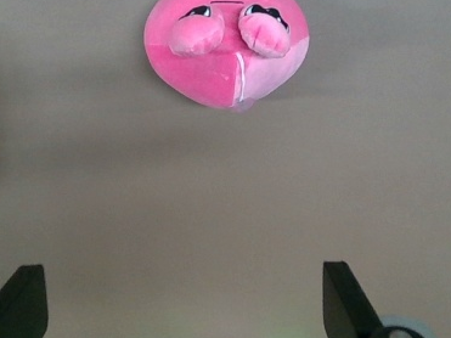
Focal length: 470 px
Q: how far ahead of the gripper tips is the toy @ 227,37 along its axis
(in inches)
A: About 12.2 inches
Q: Determine if the toy @ 227,37 is positioned left of the end effector.
A: No
Q: How much should the hand move up or down, in its own frame, to line up with the toy @ 227,37? (in inches)
A: 3.4 inches up
